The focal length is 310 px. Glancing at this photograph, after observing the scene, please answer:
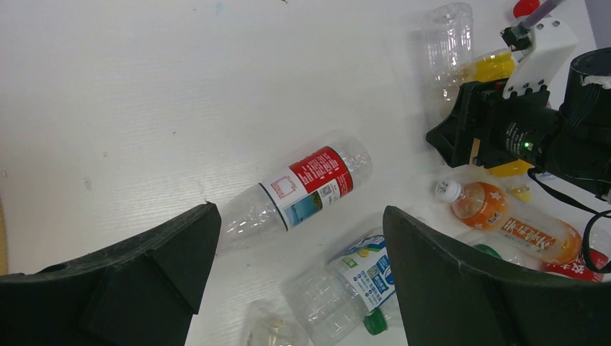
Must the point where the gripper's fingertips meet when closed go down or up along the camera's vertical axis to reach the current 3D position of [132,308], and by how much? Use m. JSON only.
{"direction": "down", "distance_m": 0.017}

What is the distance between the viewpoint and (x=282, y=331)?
1.223 feet

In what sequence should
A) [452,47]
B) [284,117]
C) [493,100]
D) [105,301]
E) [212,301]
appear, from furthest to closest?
1. [452,47]
2. [284,117]
3. [212,301]
4. [493,100]
5. [105,301]

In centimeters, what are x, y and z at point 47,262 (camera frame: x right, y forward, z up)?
(-27.1, 31.9, -8.9)

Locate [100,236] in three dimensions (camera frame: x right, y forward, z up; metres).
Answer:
(-0.226, 0.334, -0.064)

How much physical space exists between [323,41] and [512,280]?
0.416m

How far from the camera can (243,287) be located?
1.203 ft

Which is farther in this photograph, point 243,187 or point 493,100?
point 243,187

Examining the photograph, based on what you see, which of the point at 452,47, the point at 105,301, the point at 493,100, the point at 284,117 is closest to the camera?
the point at 105,301

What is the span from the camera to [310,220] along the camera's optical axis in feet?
1.297

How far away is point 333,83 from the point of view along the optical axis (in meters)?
0.422

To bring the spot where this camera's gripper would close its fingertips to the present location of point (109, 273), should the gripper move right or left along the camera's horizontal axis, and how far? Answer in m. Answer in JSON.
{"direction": "left", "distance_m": 0.041}

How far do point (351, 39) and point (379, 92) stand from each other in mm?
84

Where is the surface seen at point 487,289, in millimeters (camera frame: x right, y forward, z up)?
(35, 61, -22)

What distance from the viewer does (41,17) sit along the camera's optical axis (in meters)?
0.339

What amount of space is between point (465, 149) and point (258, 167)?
24.7 centimetres

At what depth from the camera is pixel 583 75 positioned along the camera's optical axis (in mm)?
226

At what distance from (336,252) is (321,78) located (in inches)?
9.07

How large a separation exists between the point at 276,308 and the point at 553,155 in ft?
1.074

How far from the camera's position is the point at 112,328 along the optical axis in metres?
0.071

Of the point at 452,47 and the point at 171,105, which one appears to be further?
the point at 452,47

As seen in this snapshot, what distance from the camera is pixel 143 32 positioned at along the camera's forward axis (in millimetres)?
365

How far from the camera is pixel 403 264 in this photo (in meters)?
0.115

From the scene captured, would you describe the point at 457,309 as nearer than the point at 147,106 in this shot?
Yes

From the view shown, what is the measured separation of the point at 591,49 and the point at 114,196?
80.4 centimetres

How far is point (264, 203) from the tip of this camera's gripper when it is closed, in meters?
0.180

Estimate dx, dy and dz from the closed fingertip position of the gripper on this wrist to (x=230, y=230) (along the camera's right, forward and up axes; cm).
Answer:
(-8.0, 18.3, -4.1)
